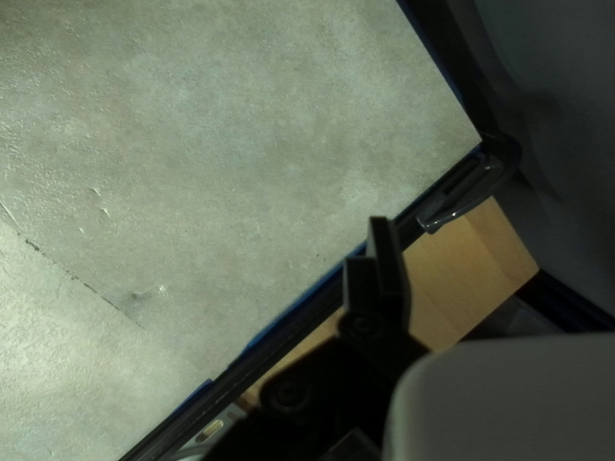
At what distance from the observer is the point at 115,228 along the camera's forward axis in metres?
0.365

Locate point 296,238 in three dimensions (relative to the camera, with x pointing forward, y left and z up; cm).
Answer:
(40.6, 0.9, -0.6)

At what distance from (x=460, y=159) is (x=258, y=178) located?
0.560 ft

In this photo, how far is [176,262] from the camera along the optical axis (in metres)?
0.386

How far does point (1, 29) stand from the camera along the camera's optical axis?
0.303 metres

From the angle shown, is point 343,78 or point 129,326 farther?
point 129,326

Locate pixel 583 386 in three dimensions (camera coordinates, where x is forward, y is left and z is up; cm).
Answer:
(7.1, -3.9, -2.2)

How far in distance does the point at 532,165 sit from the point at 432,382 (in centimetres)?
51.5

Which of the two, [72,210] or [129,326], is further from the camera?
[129,326]

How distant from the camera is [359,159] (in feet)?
1.295

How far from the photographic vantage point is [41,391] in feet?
1.300

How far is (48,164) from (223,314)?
0.560ft

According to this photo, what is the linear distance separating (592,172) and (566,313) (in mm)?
280

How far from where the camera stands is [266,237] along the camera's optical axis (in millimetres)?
398

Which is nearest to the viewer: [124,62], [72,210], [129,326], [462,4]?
[124,62]

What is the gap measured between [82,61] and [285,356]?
0.268 metres

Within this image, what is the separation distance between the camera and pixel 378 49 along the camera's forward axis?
367mm

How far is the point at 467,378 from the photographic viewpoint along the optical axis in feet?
0.245

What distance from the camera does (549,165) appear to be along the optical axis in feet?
1.635

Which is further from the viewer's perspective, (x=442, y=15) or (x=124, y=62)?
(x=442, y=15)

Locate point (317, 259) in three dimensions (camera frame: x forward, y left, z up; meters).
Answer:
(0.418, -0.009, -0.024)

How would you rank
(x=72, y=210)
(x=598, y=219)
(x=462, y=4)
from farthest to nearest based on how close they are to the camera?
1. (x=598, y=219)
2. (x=462, y=4)
3. (x=72, y=210)
